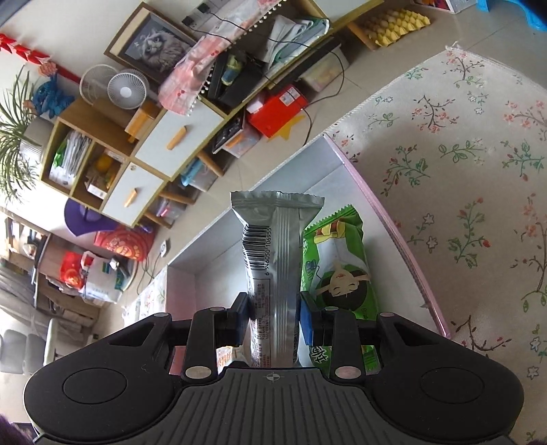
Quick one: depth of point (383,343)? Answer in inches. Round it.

around 3 inches

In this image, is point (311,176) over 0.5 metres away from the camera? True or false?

false

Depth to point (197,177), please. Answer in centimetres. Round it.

around 112 centimetres

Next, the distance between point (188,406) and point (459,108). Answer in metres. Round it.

around 0.28 metres

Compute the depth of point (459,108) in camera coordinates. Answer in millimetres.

around 172 millimetres

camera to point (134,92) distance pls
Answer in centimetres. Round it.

around 80 centimetres

